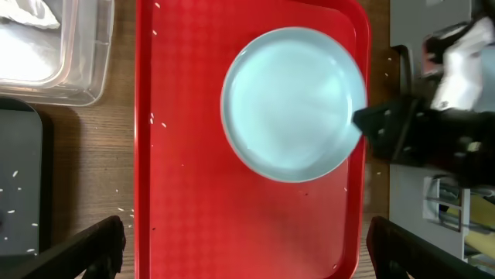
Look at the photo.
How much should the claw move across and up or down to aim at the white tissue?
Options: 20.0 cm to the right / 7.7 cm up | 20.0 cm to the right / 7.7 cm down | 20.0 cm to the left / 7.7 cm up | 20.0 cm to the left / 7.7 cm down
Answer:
20.0 cm to the left / 7.7 cm up
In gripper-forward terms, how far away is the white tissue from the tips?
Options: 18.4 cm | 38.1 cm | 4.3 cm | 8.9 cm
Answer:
18.4 cm
